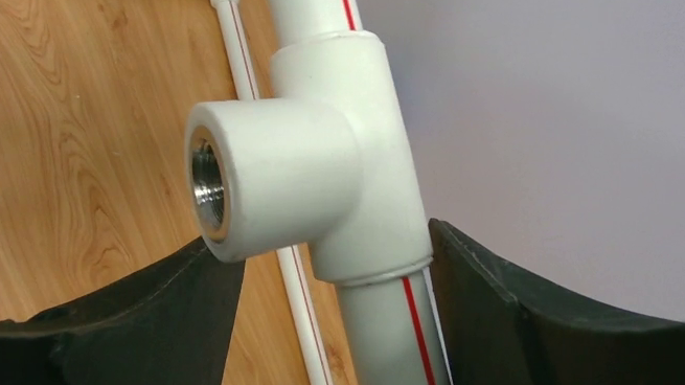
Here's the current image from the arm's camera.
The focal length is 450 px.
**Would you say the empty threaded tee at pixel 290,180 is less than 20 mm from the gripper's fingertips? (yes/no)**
No

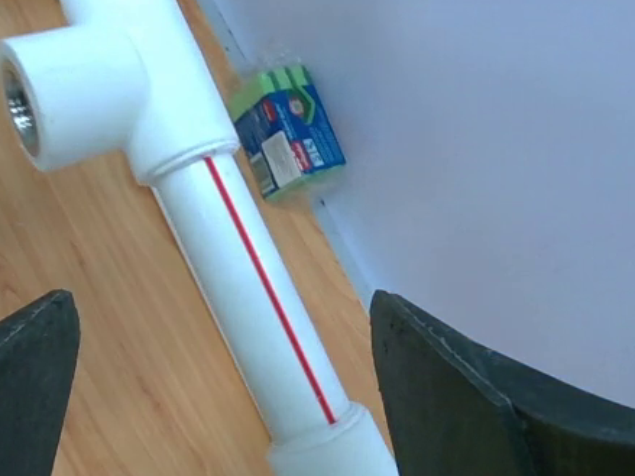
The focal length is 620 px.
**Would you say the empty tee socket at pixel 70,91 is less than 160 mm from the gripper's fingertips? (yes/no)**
Yes

